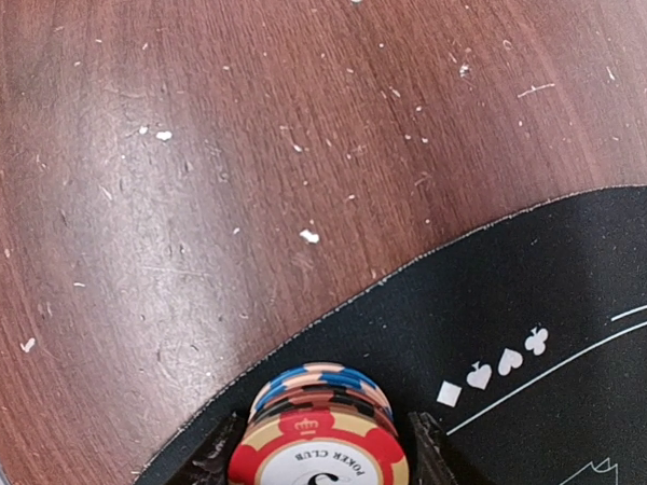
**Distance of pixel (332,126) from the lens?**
Roughly 96 millimetres.

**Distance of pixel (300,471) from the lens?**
Roughly 66 millimetres.

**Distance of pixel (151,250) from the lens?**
Roughly 94 millimetres.

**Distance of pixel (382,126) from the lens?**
Roughly 97 millimetres.

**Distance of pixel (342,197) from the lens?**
Roughly 96 millimetres.

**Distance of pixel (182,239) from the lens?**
Roughly 94 millimetres.

